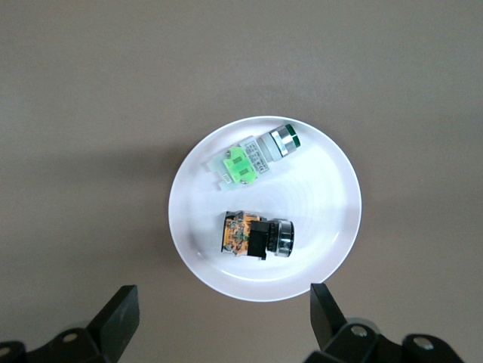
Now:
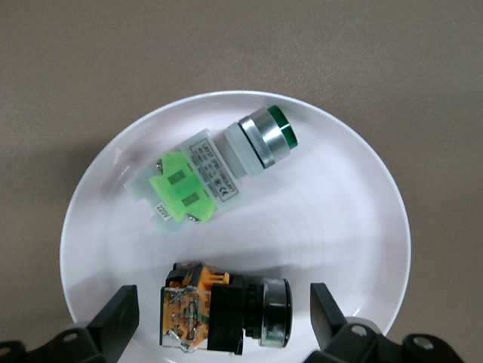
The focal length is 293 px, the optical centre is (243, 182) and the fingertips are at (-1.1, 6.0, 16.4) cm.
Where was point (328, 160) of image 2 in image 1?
[317, 155]
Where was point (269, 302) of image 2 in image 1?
[281, 232]
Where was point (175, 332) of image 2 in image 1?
[230, 245]
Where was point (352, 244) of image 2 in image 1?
[329, 204]
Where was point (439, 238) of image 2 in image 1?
[380, 205]
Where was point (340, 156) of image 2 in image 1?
[324, 152]
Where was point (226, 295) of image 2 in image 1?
[259, 225]
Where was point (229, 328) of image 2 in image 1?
[260, 244]
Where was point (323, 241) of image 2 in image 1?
[313, 202]
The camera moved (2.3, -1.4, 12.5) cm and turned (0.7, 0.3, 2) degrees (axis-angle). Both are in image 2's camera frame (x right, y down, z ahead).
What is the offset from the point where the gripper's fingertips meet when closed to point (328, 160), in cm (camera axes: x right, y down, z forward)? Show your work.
In image 1: (317, 155)
Lens distortion: small
With the camera's turn undone = (317, 155) rotated by (-0.7, -0.3, -2) degrees = (314, 156)
Shift in x = 314 - 328 = -14 px
Pixels from centre = 314 - 243 = 71 px
Depth = (focal length * move right - pixels from centre * move ahead) / shift = (293 * 2.3 - 71 * 12.5) / (-14) = (673.9 - 887.5) / (-14) = -213.6 / (-14) = 15.3 cm
Right of the camera = (x - centre x) * depth / focal length = (328 - 243) * 15.3 / 293 = 4.4 cm
Down from the camera = (y - centre y) * depth / focal length = (160 - 182) * 15.3 / 293 = -1.1 cm
From the fingertips = (right, down, depth) - fingertips = (4.4, -1.1, 15.3) - (-1.1, 6.0, 16.4) = (5.5, -7.1, -1.1) cm
Between the fingers? no
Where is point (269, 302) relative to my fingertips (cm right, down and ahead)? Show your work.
In image 1: (281, 232)
Lens distortion: small
With the camera's turn undone = (281, 232) rotated by (-0.7, -0.3, -2) degrees = (281, 234)
Shift in y = 234 - 302 = -68 px
Pixels from centre = 234 - 182 = 52 px
Depth = (focal length * move down - pixels from centre * move ahead) / shift = (293 * (-1.4) - 52 * 12.5) / (-68) = (-410.2 - 650) / (-68) = -1060.2 / (-68) = 15.6 cm
Right of the camera = (x - centre x) * depth / focal length = (269 - 243) * 15.6 / 293 = 1.4 cm
Down from the camera = (y - centre y) * depth / focal length = (302 - 182) * 15.6 / 293 = 6.4 cm
From the fingertips = (right, down, depth) - fingertips = (1.4, 6.4, 15.6) - (-1.1, 6.0, 16.4) = (2.5, 0.4, -0.8) cm
Between the fingers? maybe
